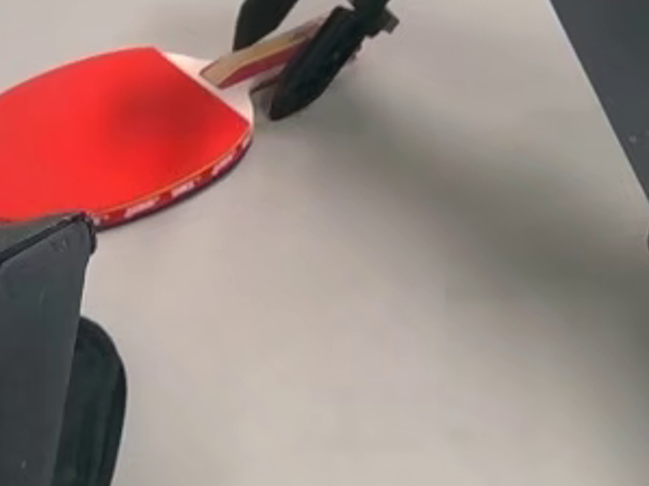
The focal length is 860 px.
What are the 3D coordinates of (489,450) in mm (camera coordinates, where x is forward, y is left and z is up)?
(300, -56, -70)

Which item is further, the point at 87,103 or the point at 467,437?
the point at 87,103

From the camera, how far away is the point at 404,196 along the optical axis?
0.408 m

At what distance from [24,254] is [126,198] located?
32.8cm

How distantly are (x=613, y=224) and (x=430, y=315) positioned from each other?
3.93 inches

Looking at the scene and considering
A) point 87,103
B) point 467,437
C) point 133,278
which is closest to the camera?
point 467,437

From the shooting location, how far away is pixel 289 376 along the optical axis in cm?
32.8

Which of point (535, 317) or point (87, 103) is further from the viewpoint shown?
point (87, 103)

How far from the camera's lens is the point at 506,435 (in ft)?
0.999

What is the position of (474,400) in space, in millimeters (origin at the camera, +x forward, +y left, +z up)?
(316, -54, -56)

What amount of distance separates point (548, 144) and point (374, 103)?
9.7 centimetres

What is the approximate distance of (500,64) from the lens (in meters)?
0.495

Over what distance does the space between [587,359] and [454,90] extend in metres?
0.199

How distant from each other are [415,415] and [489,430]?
0.085ft

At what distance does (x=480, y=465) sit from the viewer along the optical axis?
29.6cm

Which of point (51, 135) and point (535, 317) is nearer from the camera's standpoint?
point (535, 317)

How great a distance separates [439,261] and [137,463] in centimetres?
15.2

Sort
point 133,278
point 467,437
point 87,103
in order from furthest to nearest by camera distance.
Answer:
point 87,103 > point 133,278 > point 467,437

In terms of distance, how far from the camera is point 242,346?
0.340 m

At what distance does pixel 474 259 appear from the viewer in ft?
1.222

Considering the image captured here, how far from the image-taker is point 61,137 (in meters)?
0.444

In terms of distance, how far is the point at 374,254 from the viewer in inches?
14.89

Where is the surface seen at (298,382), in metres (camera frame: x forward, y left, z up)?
(0.325, 0.010, -0.052)
